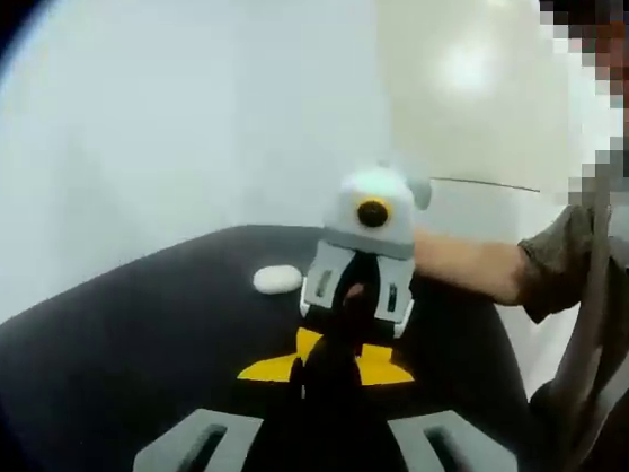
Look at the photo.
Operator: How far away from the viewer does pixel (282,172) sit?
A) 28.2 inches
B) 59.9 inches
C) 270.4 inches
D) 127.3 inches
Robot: A
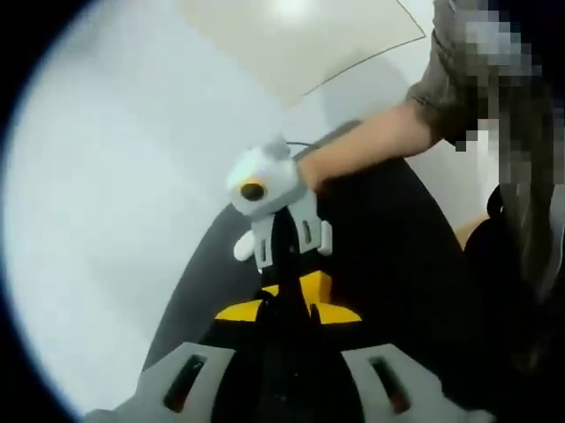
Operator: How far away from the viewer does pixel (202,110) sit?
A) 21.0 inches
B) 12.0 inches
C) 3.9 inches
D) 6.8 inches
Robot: A
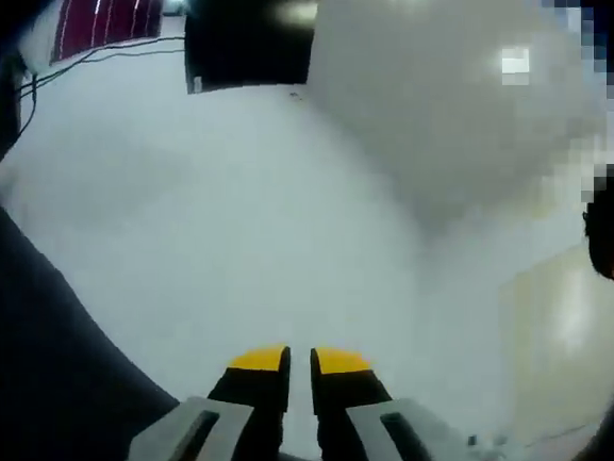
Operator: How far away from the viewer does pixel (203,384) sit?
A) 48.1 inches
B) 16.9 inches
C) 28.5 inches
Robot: B
